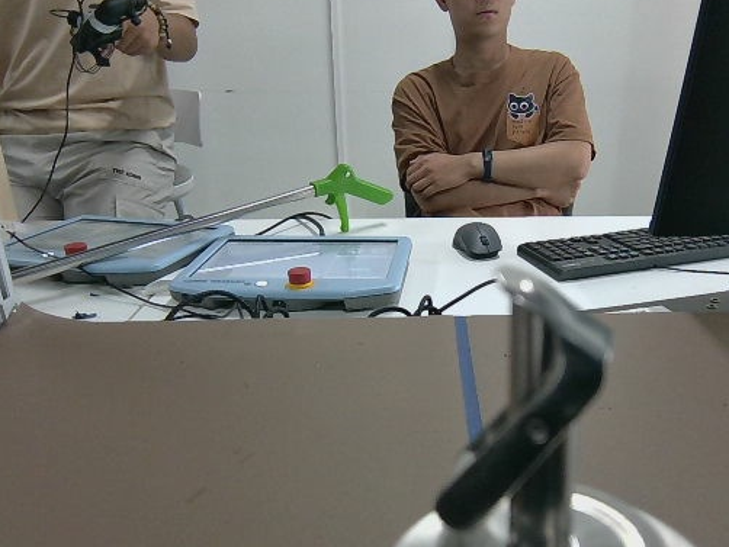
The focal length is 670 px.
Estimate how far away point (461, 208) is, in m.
1.475
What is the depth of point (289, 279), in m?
0.838
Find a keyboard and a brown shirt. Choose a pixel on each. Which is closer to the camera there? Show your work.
Keyboard: pixel (625, 250), depth ≈ 103.8 cm
Brown shirt: pixel (526, 103), depth ≈ 148.0 cm
Comparison: 103.8 < 148.0
Closer: keyboard
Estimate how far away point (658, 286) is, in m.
0.946
